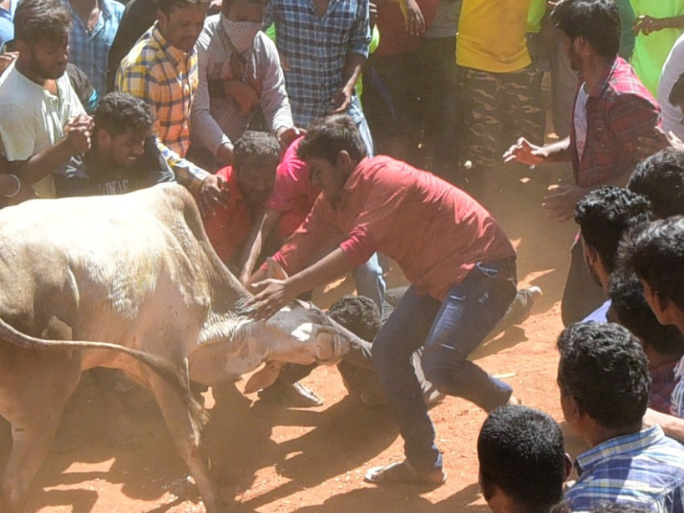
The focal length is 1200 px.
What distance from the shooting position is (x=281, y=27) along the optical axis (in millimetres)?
9026

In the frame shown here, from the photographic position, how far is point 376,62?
1037 cm

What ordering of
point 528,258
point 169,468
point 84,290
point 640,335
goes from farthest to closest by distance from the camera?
1. point 528,258
2. point 169,468
3. point 84,290
4. point 640,335

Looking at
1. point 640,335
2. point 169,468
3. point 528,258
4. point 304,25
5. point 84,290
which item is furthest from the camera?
point 528,258

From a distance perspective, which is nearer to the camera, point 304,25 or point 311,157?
point 311,157

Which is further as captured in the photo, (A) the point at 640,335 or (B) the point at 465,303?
(B) the point at 465,303

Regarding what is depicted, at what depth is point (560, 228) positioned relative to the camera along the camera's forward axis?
1110 cm

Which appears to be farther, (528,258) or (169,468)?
(528,258)

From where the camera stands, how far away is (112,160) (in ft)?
23.8

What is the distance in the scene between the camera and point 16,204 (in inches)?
274

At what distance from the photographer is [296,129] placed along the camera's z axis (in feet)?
27.6

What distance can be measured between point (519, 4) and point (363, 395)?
4.14 meters

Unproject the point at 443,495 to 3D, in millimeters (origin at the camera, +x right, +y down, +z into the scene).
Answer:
(582, 1365, 6883)

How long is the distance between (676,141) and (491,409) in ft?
5.93

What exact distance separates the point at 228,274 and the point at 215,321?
29 cm

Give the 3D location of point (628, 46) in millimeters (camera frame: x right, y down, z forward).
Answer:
(2490, -1828, 10472)

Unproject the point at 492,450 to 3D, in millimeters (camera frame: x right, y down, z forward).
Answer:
(479, 620, 3842)

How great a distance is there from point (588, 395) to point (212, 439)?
4280 mm

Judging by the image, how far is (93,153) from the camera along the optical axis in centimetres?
732

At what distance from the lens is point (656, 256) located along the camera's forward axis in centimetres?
422

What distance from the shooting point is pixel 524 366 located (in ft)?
28.0

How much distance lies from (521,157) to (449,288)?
919mm

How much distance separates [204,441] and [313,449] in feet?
2.32
